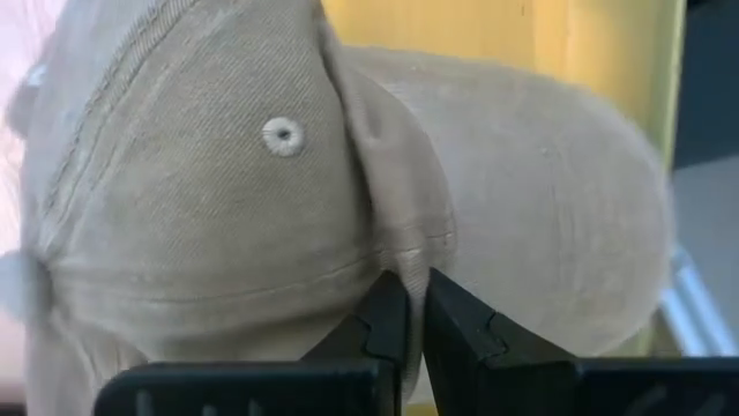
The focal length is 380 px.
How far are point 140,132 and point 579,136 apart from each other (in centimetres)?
14.2

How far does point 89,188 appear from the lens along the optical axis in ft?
0.319

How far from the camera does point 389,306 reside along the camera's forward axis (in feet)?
0.257

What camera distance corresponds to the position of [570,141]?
13.6 cm

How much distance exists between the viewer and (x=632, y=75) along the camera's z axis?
5.91 inches

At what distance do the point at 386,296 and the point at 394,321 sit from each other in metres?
0.012

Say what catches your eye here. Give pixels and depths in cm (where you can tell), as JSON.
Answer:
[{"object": "yellow tray", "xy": [577, 46], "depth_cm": 17.3}, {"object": "hat", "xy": [231, 198]}]

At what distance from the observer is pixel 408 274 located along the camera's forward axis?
10.0 centimetres

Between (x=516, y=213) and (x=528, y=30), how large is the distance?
0.337ft

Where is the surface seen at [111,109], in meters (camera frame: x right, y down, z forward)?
(-0.067, -0.026, 0.094)

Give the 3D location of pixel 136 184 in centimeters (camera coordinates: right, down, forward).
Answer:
(-6.1, -0.7, 9.5)

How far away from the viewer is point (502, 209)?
0.131m

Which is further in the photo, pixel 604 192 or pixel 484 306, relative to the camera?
pixel 604 192

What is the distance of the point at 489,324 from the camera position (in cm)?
7.0

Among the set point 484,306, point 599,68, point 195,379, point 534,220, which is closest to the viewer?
point 195,379

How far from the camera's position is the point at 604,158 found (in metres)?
0.136

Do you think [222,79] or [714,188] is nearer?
[222,79]

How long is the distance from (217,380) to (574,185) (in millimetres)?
136
